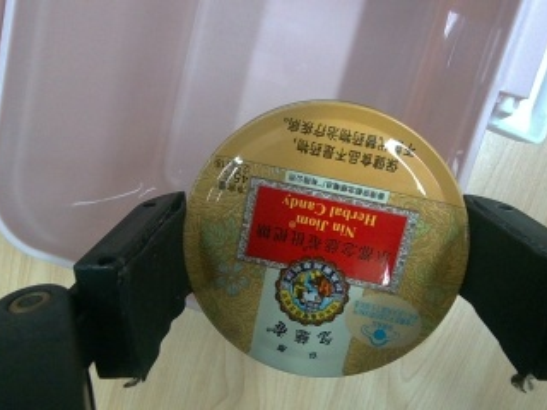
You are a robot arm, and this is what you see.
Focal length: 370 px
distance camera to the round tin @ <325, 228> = 8.6 cm
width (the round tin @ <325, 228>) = 6.7 cm
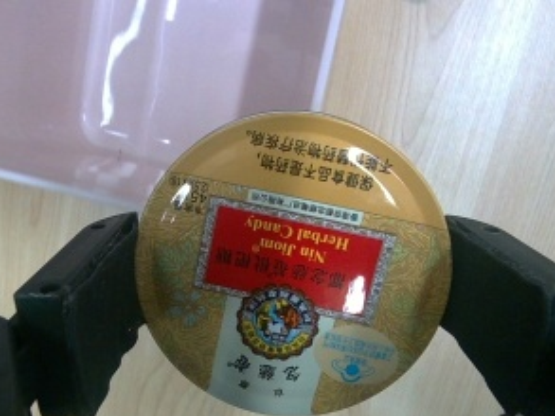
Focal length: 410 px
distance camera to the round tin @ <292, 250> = 8.6 cm
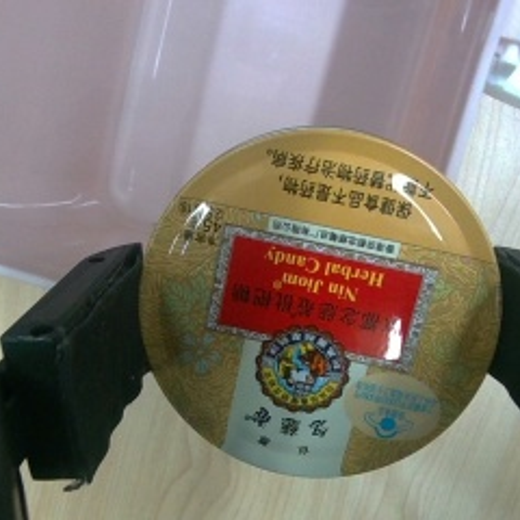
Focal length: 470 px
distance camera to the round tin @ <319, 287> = 8.6 cm
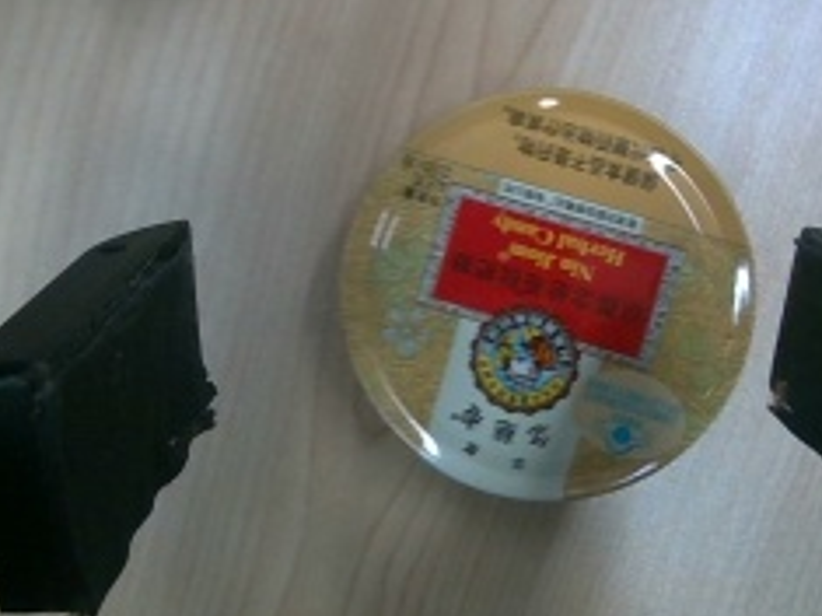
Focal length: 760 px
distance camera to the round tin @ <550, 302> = 12.7 cm
